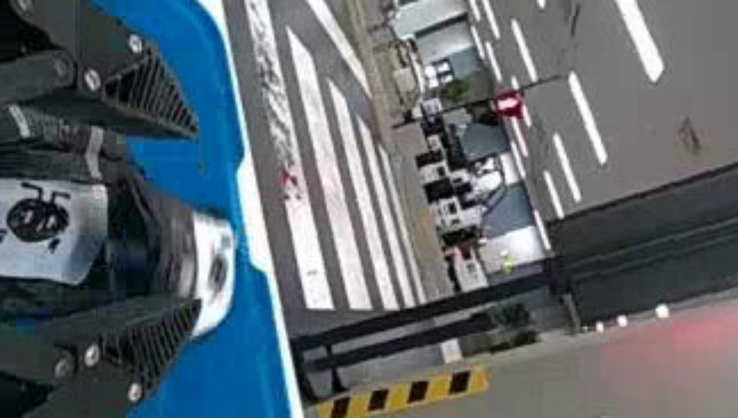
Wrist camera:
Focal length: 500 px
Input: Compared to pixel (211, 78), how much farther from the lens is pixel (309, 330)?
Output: 2.15 m
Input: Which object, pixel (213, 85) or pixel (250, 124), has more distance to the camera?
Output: pixel (250, 124)
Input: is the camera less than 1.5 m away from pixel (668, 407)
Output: no
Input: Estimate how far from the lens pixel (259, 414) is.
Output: 0.29 m
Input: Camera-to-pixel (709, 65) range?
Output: 3.37 m
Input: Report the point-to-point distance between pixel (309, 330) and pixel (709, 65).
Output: 3.17 m
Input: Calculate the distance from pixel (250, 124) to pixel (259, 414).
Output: 2.39 m
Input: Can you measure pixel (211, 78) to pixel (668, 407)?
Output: 2.20 m
